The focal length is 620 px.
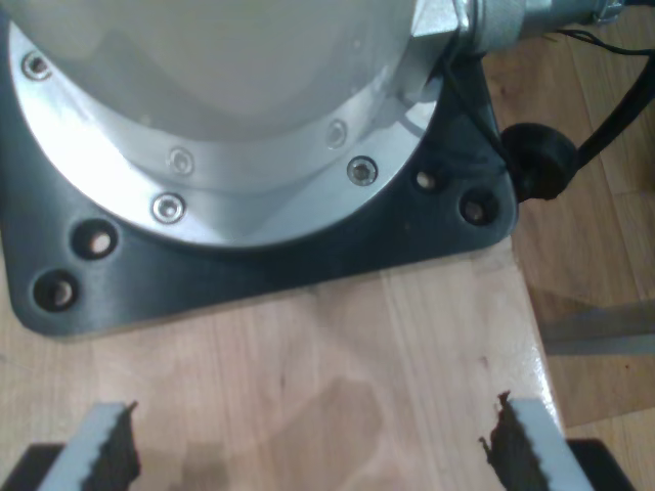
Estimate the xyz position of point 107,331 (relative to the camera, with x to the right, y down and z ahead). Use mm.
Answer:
(-62, 23, 177)

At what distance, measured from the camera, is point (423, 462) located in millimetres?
180

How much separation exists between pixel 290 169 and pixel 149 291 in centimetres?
5.3

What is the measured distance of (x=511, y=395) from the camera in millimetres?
184

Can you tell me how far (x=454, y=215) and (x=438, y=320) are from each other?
32mm

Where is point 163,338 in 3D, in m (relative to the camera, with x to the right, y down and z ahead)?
(-0.047, 0.025, 0.179)

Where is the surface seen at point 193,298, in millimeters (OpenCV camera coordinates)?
(-38, 13, 176)

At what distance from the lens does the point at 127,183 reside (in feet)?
0.555

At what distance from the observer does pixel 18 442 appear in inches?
6.73

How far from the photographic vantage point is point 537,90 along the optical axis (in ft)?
3.348

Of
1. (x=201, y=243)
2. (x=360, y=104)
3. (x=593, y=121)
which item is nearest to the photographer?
(x=360, y=104)

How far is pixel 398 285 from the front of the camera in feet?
0.613

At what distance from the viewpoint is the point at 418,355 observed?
0.184 m

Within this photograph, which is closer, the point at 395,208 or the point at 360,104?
the point at 360,104

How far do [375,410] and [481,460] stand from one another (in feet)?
0.111

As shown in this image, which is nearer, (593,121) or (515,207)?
(515,207)

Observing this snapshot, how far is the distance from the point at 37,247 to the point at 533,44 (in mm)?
1012

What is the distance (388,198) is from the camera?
0.185m

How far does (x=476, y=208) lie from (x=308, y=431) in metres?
0.083

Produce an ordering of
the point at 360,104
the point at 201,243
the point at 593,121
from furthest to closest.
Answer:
the point at 593,121
the point at 201,243
the point at 360,104

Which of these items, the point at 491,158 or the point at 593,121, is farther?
the point at 593,121

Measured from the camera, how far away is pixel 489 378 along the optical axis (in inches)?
7.28

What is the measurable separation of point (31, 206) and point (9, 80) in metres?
0.037
